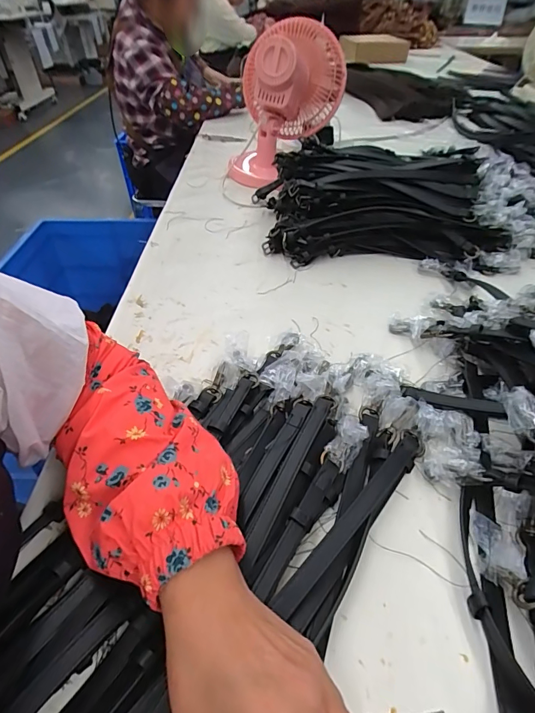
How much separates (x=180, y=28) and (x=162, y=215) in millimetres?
803

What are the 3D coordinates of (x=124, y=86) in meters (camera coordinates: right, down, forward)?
(-0.387, -0.728, 1.096)

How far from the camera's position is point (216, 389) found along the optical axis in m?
0.43

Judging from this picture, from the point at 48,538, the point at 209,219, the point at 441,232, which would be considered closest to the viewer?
the point at 48,538

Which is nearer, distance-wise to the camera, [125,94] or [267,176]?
[267,176]

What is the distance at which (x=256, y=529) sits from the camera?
32.2cm

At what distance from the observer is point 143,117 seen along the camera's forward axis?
115.7cm

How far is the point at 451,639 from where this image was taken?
0.28 m

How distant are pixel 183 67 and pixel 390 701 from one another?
131.5cm

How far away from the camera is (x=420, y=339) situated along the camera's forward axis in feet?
1.60

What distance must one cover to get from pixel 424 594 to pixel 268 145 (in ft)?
2.57

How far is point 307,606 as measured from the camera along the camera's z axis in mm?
285

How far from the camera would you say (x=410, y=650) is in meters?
0.27

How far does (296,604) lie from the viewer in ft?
0.93

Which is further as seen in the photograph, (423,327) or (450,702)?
(423,327)

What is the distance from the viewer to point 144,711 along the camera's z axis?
0.24 meters

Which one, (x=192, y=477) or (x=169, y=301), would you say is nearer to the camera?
(x=192, y=477)

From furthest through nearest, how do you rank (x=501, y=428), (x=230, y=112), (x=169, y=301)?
(x=230, y=112) → (x=169, y=301) → (x=501, y=428)

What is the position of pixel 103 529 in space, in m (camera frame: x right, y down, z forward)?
(-0.105, 0.111, 0.261)

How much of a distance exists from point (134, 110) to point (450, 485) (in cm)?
124.3

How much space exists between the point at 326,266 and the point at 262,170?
351 millimetres

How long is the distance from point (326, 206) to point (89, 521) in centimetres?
54.8

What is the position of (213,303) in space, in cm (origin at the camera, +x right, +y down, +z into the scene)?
(-7.4, -7.2, 55.2)
